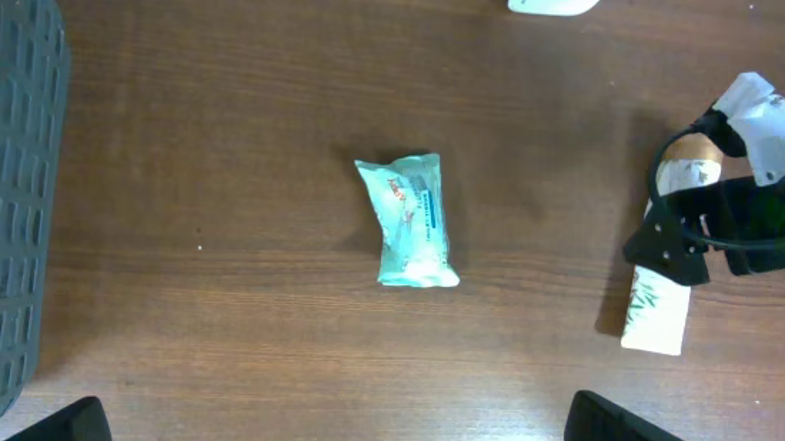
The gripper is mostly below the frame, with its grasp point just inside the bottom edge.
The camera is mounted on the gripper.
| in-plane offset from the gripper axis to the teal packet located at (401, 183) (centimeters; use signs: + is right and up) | [5, -5] |
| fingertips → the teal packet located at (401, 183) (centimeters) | 32 |
